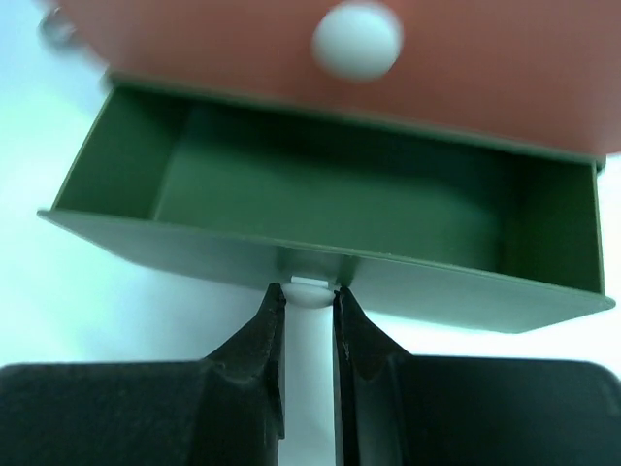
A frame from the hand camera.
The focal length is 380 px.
Question: What is the distance between the camera and point x=397, y=347? Answer in a sentence.
Answer: It's about 8.8 cm away.

Question: please estimate depth for point x=443, y=121
Tell me briefly.
Answer: Maybe 12.6 cm.

Question: Estimate the camera's range to point x=362, y=107. Tell me briefly.
Answer: Close to 12.7 cm.

Question: Depth-wise, point x=162, y=367 or point x=473, y=292: which comes first? Tell me briefly.
Answer: Looks like point x=162, y=367.

Question: is point x=468, y=63 closer than 20 cm to the camera
(yes/no)
Answer: Yes

Question: What's the range from the camera to point x=156, y=243? Tell me briefly.
Answer: Depth: 13.5 cm.

